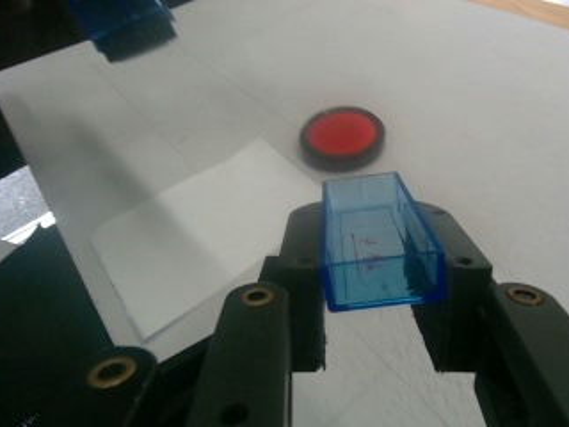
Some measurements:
For a robot that picked up the paper located at <192, 237>, which way would it carry it to reach the blue translucent stamp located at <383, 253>, left or right in the frame? right
Answer farther or closer: relative to the camera, which way must the paper located at <192, 237> move to reach the blue translucent stamp? closer
